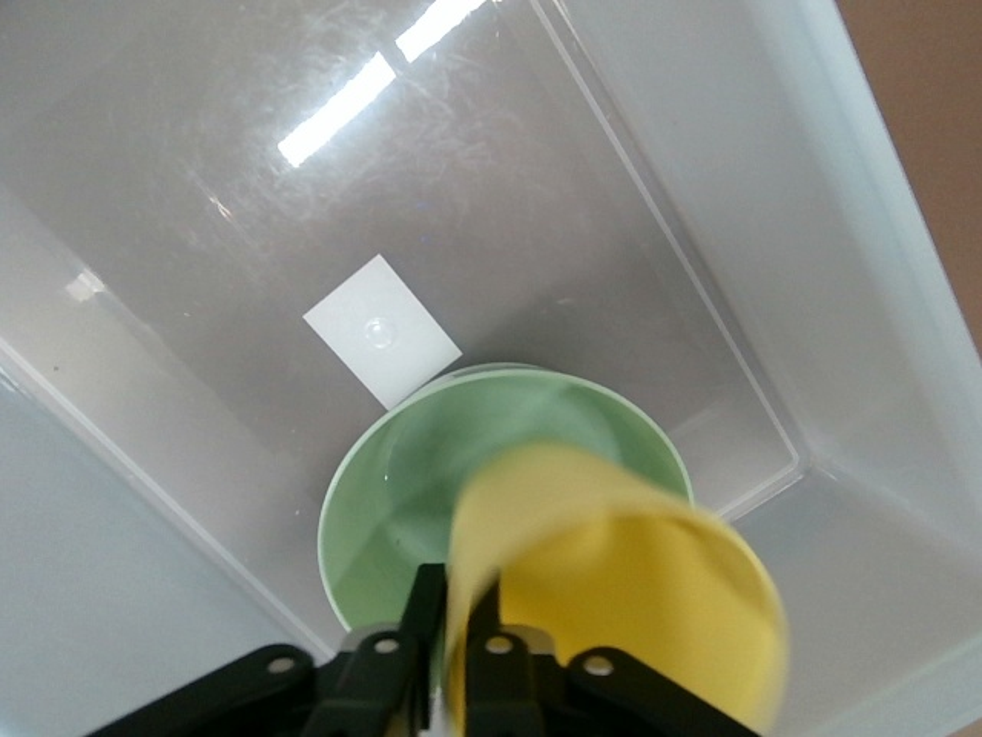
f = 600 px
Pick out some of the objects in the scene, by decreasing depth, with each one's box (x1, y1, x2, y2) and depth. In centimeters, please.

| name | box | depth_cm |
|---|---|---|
| green bowl | [318, 364, 690, 630] | 21.1 |
| white square paper | [304, 255, 462, 408] | 20.8 |
| clear plastic bin | [0, 0, 982, 737] | 20.1 |

